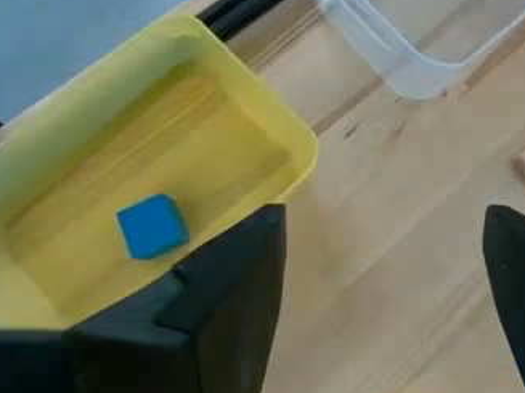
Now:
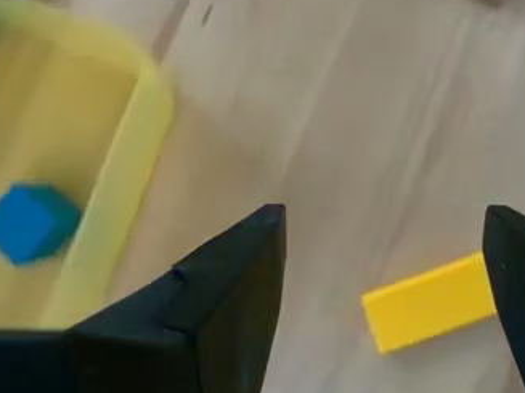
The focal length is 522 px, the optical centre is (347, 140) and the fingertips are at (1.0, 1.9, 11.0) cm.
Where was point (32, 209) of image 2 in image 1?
[166, 219]
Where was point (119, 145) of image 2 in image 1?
[252, 199]
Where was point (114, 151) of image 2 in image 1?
[246, 202]
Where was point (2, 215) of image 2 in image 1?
[140, 213]
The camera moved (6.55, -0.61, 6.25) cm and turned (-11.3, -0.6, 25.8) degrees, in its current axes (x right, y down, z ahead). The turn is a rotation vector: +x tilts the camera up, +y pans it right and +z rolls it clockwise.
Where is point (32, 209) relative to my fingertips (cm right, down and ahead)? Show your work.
In image 1: (166, 219)
Lens distortion: small
Without the rotation = (166, 219) rotated by (11.3, 0.6, -25.8) degrees = (205, 186)
Shift in x = 205 − 32 = 173 px
Pixels from centre = 205 − 347 = -142 px
Depth = (focal length × move right − pixels from centre × move ahead) / shift = (522 × 6.55 − (-142) × 6.25) / 173 = (3419.1 − (-887.5)) / 173 = 4306.6 / 173 = 24.9 cm
Right of the camera ≈ -15.2 cm
Down from the camera ≈ 3.3 cm
From the fingertips = (right, down, depth) − fingertips = (-15.2, 3.3, 24.9) − (1.0, 1.9, 11.0) = (-16.2, 1.4, 13.9) cm
Between the fingers? no
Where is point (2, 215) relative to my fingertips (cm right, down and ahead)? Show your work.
In image 1: (140, 213)
Lens distortion: small
Without the rotation = (140, 213) rotated by (11.3, 0.6, -25.8) degrees = (179, 192)
Shift in x = 179 − 2 = 177 px
Pixels from centre = 179 − 347 = -168 px
Depth = (focal length × move right − pixels from centre × move ahead) / shift = (522 × 6.55 − (-168) × 6.25) / 177 = (3419.1 − (-1050)) / 177 = 4469.1 / 177 = 25.2 cm
Right of the camera ≈ -16.8 cm
Down from the camera ≈ 3.7 cm
From the fingertips = (right, down, depth) − fingertips = (-16.8, 3.7, 25.2) − (1.0, 1.9, 11.0) = (-17.8, 1.8, 14.2) cm
Between the fingers? no
